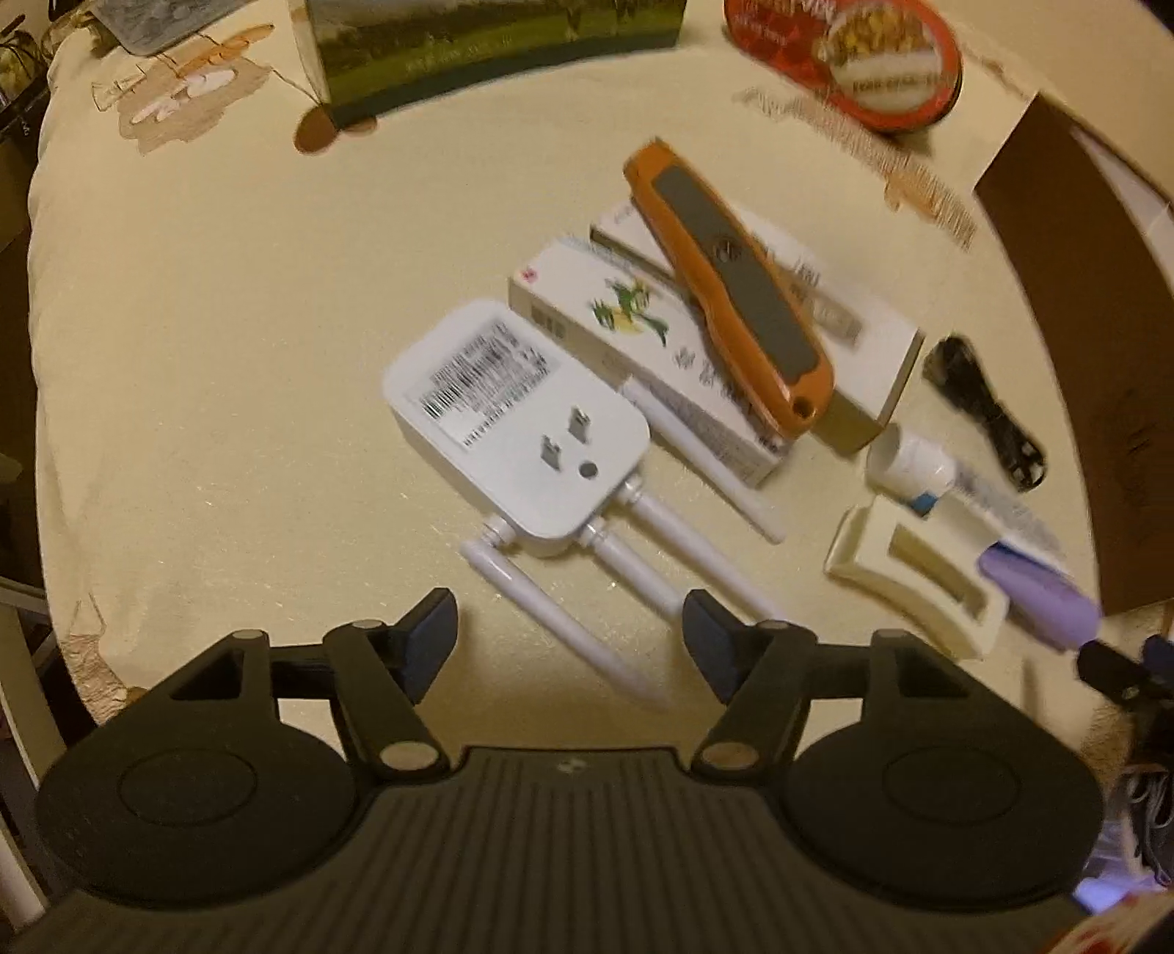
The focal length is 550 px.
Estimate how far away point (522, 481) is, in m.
0.175
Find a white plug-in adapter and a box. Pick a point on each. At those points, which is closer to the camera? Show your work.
White plug-in adapter: pixel (540, 442), depth ~ 18.0 cm
Box: pixel (625, 323), depth ~ 20.5 cm
Comparison: 18.0 < 20.5
Answer: white plug-in adapter
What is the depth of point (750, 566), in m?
0.203
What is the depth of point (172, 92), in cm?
31.3
